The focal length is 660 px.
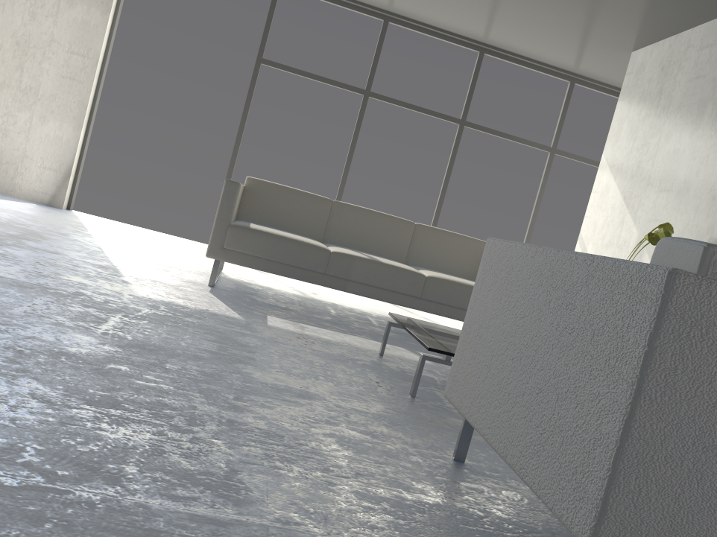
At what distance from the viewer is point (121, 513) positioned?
3.42ft

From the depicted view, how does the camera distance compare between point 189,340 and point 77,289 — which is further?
point 77,289

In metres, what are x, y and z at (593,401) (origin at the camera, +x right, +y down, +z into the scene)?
(0.38, 0.21, 1.05)

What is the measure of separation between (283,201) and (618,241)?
251cm

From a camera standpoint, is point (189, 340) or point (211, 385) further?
point (189, 340)

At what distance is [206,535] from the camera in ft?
3.43

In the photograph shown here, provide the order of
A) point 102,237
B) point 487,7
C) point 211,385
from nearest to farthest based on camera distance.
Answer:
point 211,385 < point 102,237 < point 487,7

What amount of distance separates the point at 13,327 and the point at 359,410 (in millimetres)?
1018

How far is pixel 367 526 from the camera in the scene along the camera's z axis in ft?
4.02

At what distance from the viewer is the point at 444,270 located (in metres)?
4.41

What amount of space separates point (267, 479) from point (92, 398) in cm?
48

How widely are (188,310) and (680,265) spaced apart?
6.98ft

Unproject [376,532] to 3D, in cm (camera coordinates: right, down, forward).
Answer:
(3, 48, 121)

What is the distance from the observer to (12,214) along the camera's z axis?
14.5ft

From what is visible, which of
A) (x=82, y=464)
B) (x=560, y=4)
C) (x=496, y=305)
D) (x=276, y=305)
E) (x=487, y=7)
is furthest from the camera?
(x=487, y=7)

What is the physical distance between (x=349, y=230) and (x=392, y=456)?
8.98ft

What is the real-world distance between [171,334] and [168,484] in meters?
1.18

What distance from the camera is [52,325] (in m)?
2.01

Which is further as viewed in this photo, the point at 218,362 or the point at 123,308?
the point at 123,308

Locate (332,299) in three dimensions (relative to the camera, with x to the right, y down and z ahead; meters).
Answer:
(-0.18, 0.21, 4.49)

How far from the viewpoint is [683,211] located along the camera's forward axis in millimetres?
4224

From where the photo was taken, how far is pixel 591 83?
6.43 m

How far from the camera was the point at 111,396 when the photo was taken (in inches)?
60.8
